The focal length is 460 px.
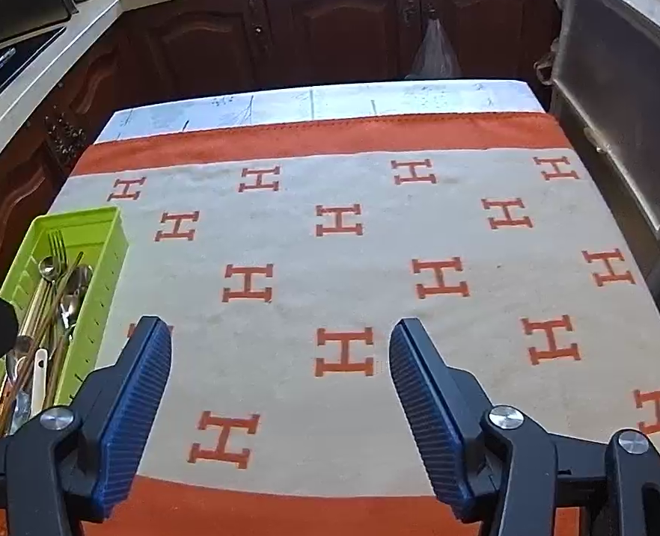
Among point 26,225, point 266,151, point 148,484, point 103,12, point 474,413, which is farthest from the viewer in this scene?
point 103,12

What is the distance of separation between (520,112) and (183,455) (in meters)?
0.561

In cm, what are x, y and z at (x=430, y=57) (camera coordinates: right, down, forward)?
(25.4, -49.9, 101.0)

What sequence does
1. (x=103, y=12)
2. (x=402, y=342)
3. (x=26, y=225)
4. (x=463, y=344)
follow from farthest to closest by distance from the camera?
(x=103, y=12), (x=26, y=225), (x=463, y=344), (x=402, y=342)

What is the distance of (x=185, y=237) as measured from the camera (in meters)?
0.471

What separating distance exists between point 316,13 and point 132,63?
18.66 inches

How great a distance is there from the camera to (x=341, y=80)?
1.094 m

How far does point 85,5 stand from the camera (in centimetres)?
90.4

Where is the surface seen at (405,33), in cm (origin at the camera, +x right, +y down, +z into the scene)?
(19.6, -55.8, 99.7)

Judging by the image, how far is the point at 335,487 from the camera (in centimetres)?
30.1

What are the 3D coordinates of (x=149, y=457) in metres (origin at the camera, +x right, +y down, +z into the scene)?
(-0.136, 0.153, 0.319)

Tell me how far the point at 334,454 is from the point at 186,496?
0.113m

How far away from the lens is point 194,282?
1.418ft

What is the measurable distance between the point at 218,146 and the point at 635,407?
1.823 feet

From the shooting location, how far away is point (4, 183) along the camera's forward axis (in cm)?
57.2

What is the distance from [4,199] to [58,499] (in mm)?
706

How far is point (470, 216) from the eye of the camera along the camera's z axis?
1.490ft

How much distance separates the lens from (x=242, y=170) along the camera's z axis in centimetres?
53.6

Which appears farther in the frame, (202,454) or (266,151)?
(266,151)

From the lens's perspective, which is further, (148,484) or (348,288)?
(348,288)

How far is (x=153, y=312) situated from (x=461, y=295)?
28.2 centimetres

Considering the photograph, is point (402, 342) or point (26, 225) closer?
point (402, 342)

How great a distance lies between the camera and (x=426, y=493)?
292 millimetres
